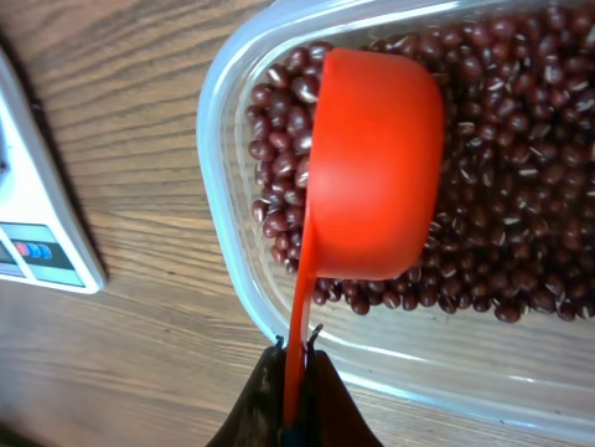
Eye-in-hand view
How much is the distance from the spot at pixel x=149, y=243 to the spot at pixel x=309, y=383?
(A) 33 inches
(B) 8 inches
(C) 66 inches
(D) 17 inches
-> B
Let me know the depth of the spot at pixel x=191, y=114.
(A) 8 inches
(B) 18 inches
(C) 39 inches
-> A
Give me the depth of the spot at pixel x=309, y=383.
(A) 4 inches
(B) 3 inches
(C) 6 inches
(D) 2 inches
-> B
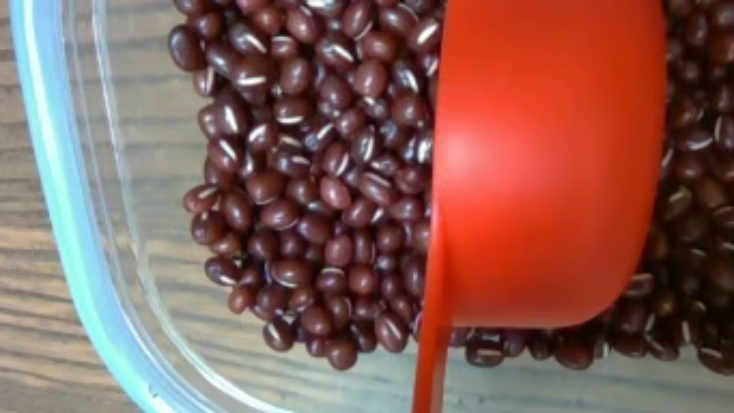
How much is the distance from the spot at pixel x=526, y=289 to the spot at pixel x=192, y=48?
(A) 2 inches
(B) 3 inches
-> B
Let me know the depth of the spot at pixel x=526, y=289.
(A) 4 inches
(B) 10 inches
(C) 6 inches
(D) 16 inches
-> A
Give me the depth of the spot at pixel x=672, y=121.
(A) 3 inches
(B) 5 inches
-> B
